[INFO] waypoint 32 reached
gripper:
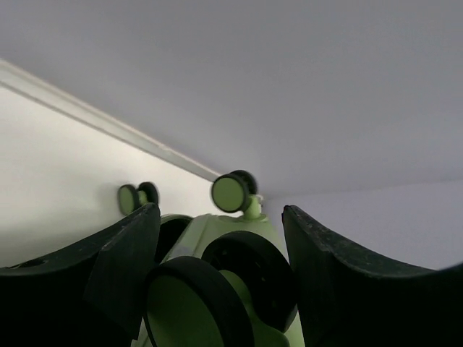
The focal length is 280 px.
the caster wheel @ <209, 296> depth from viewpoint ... 92 millimeters
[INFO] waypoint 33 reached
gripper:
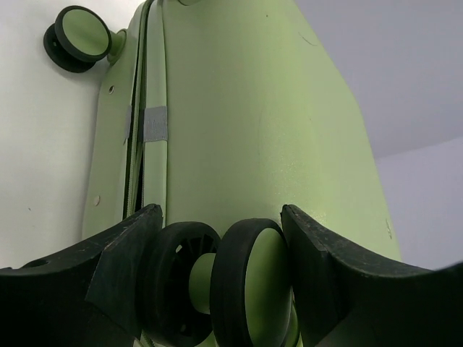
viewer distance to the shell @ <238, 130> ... 191 millimeters
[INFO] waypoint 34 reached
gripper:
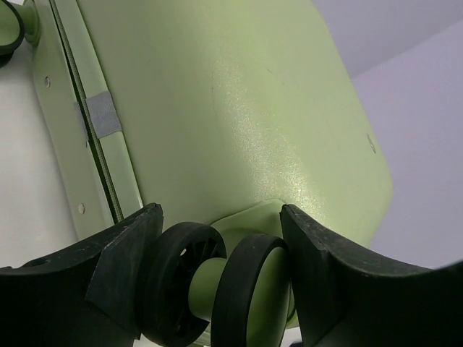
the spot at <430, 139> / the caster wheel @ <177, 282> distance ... 857 millimeters
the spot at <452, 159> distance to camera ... 715 millimeters
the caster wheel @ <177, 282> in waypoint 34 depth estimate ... 113 millimeters
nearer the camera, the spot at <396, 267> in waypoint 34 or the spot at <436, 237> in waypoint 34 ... the spot at <396, 267> in waypoint 34
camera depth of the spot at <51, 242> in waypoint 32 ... 374 millimeters
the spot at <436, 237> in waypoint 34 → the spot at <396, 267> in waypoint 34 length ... 816 millimeters
